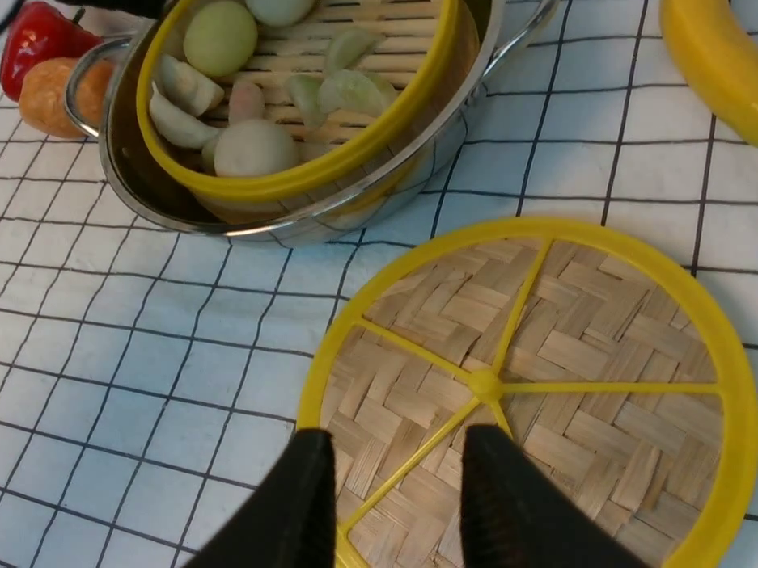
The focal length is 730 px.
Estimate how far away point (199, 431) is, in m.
0.441
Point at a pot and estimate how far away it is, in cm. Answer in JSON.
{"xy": [148, 191], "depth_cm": 46.6}
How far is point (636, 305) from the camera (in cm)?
34.9
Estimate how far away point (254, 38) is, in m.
0.514
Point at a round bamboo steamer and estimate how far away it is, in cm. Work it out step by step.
Position in the image: (536, 330)
Endpoints: (304, 392), (756, 393)
Apparent size = sqrt((756 - 304)^2 + (393 - 392)^2) = 452 px
Physical size ≈ 21.7 cm
Depth = focal length * physical size / apparent size = 730 * 21.7 / 452 = 35.0 cm
